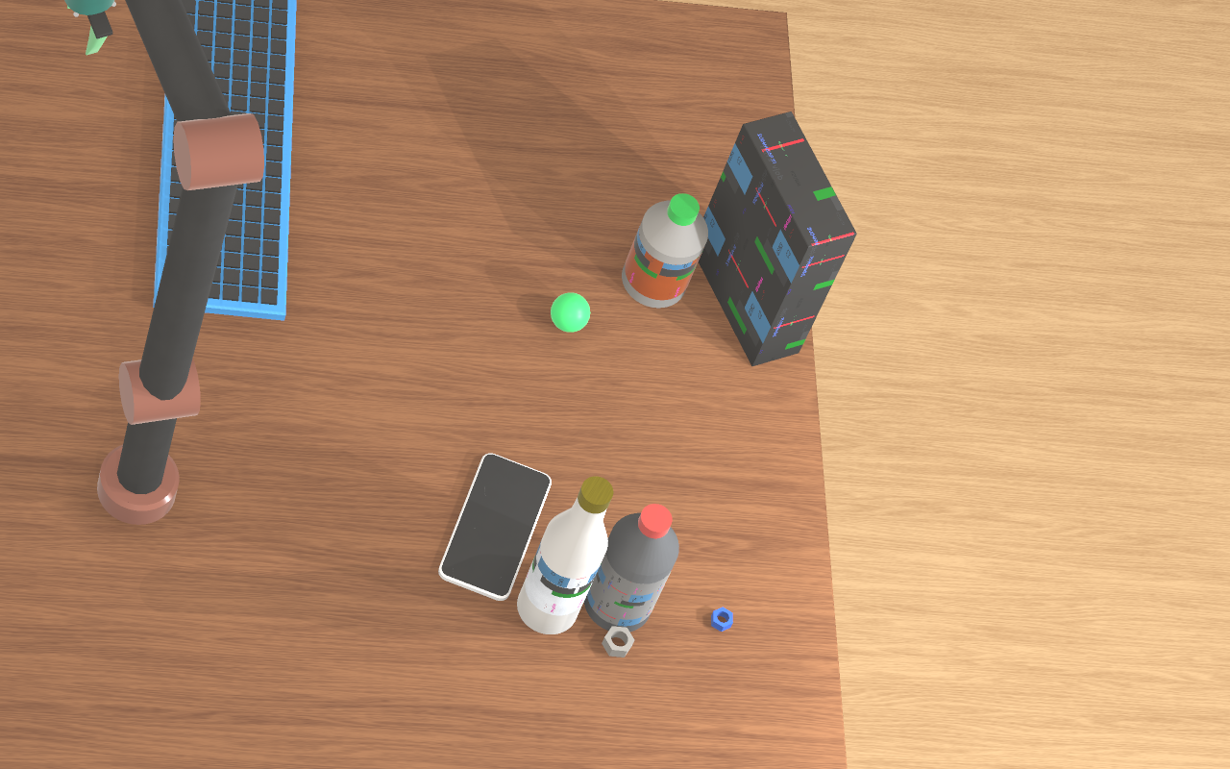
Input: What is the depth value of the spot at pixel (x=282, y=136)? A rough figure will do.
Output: approx. 4.0 m
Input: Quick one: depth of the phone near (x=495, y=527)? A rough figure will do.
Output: approx. 3.8 m
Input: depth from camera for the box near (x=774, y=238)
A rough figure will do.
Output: approx. 3.9 m
